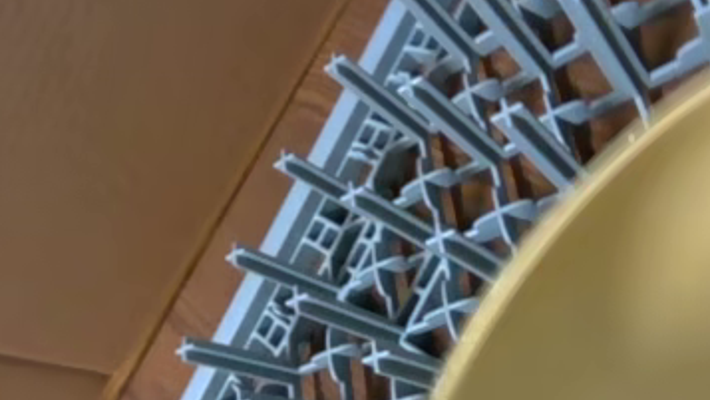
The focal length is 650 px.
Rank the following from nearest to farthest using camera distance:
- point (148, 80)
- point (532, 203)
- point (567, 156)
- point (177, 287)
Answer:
point (567, 156), point (532, 203), point (148, 80), point (177, 287)

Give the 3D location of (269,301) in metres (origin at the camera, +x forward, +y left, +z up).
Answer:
(0.395, 0.053, -0.063)

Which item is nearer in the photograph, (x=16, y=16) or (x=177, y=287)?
(x=16, y=16)

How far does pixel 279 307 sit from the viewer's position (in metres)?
0.391

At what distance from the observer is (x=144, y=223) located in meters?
0.459

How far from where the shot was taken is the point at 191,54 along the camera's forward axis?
43.7 cm

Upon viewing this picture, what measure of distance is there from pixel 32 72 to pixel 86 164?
0.065 m

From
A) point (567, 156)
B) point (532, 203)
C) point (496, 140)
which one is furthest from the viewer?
point (496, 140)

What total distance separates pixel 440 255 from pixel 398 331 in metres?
0.045

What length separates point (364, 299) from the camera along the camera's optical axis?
0.361m

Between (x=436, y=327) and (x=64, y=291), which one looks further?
(x=64, y=291)

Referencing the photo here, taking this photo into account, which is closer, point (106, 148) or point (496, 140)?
point (496, 140)

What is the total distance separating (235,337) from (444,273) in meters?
0.143

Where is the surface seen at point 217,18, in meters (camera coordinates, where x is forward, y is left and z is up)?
(0.439, 0.091, 0.119)

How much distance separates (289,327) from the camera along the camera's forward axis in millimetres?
379

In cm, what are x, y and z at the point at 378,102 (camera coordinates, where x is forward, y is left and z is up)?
(34.4, -1.2, 5.0)

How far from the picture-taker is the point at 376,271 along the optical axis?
1.143 ft

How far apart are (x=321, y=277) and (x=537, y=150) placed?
15.1cm

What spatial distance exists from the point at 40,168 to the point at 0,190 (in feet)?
0.086

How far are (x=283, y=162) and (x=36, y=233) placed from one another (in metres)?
0.200

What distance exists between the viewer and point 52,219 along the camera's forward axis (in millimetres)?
419

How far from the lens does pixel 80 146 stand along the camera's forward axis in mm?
413

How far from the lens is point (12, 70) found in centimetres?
37.5
